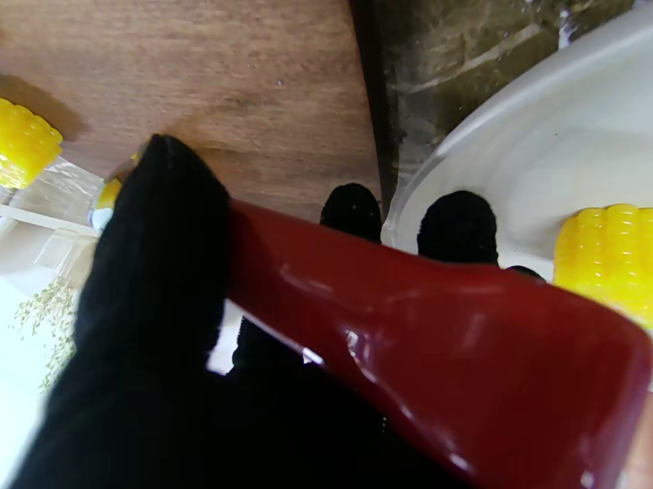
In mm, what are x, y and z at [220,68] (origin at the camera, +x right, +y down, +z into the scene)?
(-37, -61, 129)

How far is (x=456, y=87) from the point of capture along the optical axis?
0.122 metres

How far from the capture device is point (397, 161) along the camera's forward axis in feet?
0.541

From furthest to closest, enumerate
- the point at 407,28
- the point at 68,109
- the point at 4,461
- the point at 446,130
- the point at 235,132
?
the point at 4,461 > the point at 68,109 > the point at 235,132 > the point at 446,130 > the point at 407,28

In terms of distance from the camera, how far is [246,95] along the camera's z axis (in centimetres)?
13.8

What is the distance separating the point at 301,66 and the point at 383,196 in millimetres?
75

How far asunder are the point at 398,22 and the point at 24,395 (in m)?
0.738

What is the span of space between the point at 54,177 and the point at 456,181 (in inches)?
16.14

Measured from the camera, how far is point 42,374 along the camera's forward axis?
571 mm

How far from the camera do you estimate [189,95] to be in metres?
0.149

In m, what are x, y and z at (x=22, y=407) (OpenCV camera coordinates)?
(-0.472, 0.254, 0.556)

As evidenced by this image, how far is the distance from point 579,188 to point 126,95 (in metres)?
0.188

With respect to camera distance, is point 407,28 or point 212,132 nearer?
point 407,28

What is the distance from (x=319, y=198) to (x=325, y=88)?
0.265 feet

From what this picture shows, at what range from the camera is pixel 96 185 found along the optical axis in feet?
1.152

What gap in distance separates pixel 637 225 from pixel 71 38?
21.7 centimetres

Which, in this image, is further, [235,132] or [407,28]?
[235,132]

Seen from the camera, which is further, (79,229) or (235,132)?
(79,229)

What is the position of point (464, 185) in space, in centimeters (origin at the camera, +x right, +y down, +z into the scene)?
(5.1, -2.2, 14.0)

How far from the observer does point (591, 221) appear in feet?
0.462

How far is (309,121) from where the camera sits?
0.140 m

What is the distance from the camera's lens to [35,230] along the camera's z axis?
70.2 centimetres

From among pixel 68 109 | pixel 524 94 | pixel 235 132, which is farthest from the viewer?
pixel 68 109
